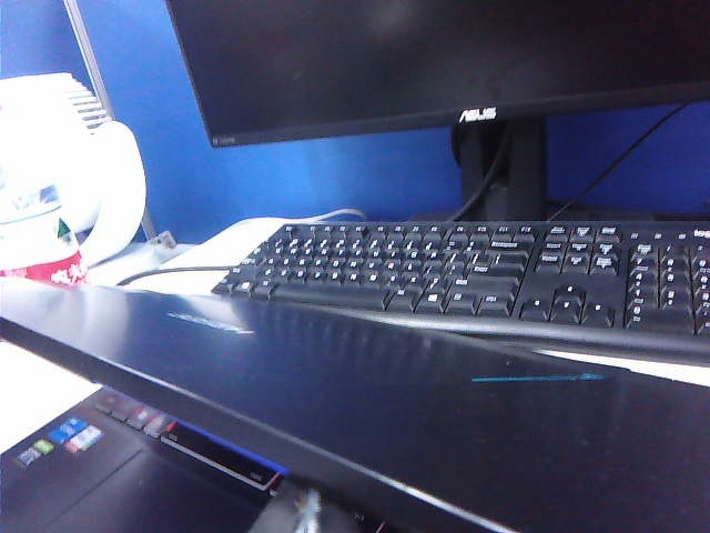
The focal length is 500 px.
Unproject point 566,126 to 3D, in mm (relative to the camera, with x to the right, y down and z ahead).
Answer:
(205, -139, 507)

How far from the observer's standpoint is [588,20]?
13.62 inches

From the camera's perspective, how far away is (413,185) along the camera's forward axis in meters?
0.612

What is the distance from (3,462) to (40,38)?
2.285 ft

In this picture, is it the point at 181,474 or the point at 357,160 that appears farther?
the point at 357,160

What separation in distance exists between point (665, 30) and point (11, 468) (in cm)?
48.3

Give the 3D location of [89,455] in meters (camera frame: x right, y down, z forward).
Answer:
(-0.156, 0.109, 0.290)

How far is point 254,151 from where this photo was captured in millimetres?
700

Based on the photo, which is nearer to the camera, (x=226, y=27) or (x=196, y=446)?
(x=196, y=446)

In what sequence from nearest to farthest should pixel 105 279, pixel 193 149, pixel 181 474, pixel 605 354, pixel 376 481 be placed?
1. pixel 376 481
2. pixel 181 474
3. pixel 605 354
4. pixel 105 279
5. pixel 193 149

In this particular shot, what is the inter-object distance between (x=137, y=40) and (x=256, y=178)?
25.4 cm

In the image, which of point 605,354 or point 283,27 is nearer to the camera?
point 605,354

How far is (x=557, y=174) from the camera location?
531 millimetres

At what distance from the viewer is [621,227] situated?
414 mm

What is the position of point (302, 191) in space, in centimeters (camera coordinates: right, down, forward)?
(-8.1, -10.1, 69.2)

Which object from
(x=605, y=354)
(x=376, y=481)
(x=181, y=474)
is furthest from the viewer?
(x=605, y=354)

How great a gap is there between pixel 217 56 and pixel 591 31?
0.343 metres

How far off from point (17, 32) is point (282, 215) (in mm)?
464

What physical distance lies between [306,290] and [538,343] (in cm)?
19.5

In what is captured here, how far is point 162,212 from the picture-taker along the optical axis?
842 millimetres

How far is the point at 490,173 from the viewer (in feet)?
1.503

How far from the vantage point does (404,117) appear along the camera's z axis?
440 mm

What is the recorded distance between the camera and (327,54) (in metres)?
0.448
